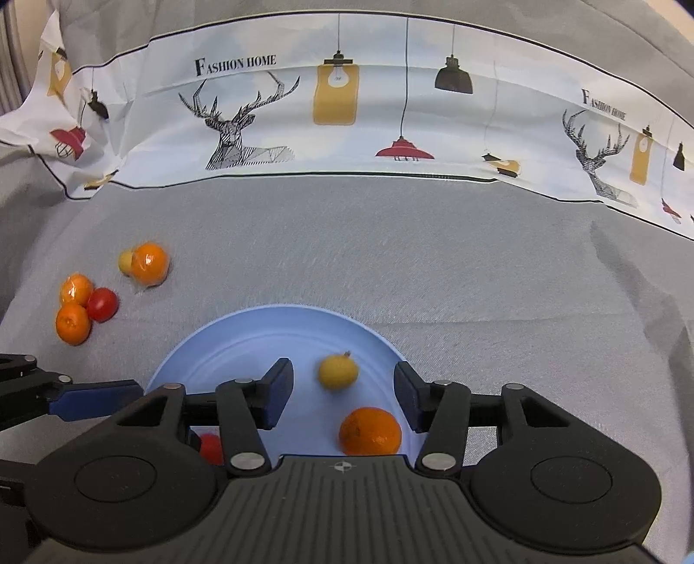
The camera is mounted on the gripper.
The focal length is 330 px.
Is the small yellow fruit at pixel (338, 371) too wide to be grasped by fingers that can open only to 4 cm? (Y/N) N.
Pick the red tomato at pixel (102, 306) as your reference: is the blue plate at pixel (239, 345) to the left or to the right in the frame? Right.
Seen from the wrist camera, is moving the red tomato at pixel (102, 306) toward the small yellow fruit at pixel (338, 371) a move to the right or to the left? Right.
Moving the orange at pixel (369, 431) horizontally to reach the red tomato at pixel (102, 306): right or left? Left.
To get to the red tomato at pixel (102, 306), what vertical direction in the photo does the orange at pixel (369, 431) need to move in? Up.
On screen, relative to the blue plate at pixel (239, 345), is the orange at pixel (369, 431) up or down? Down.
